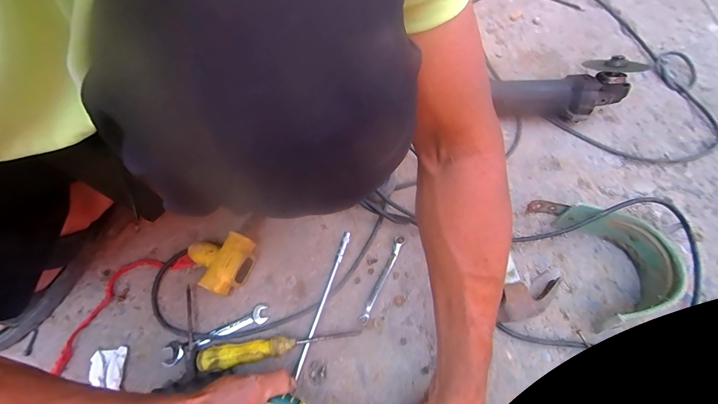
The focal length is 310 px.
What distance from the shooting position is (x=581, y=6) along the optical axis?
727 millimetres

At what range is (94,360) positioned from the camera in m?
0.415

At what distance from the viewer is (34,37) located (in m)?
0.145

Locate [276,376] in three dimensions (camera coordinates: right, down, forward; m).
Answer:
(-0.089, 0.188, 0.340)

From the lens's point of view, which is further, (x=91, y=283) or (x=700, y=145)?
(x=700, y=145)

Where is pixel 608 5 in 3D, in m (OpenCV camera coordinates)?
(0.575, -0.451, 0.725)

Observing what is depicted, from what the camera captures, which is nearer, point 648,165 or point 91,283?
point 91,283

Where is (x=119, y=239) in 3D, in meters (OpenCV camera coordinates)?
(-0.367, 0.058, 0.483)

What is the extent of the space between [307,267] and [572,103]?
1.657 feet

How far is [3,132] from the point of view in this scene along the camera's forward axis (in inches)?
7.23

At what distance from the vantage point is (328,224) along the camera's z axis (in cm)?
49.7

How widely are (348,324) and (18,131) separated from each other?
1.214 feet

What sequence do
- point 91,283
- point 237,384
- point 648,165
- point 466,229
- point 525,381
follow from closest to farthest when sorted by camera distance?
point 466,229, point 237,384, point 525,381, point 91,283, point 648,165

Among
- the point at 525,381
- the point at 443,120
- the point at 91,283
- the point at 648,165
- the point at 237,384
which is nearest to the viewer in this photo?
the point at 443,120

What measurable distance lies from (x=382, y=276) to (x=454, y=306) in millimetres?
173

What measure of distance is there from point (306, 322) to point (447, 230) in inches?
10.11

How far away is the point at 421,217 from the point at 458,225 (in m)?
0.044

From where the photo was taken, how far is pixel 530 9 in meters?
0.740

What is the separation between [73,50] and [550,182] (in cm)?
59.0

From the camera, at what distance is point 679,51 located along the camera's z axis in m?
0.651

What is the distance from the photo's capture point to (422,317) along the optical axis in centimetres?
43.4

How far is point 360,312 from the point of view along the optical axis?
17.19 inches
